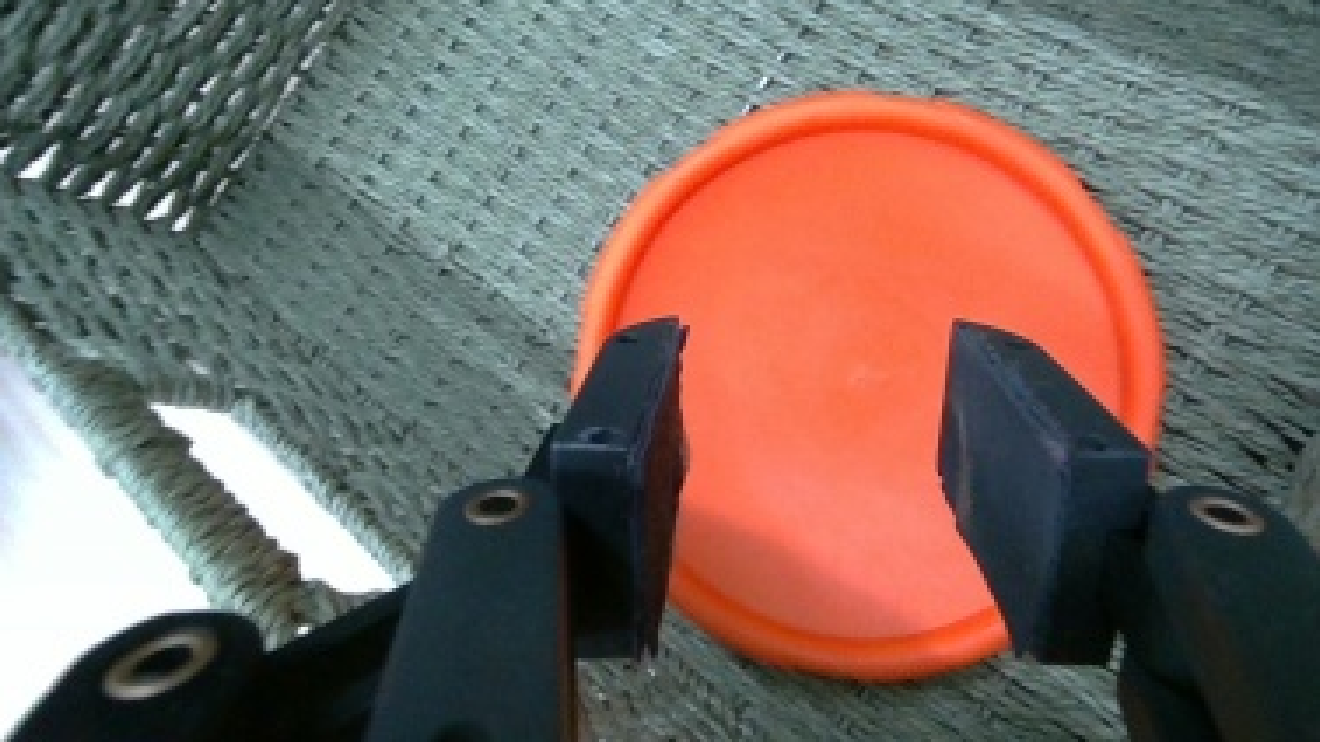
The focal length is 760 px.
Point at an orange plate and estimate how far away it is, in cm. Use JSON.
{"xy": [870, 218], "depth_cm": 21.3}
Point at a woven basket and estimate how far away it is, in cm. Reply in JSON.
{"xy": [337, 124], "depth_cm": 31.0}
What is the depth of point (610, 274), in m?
0.220
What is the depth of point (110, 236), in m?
0.261
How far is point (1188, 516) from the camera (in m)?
0.065
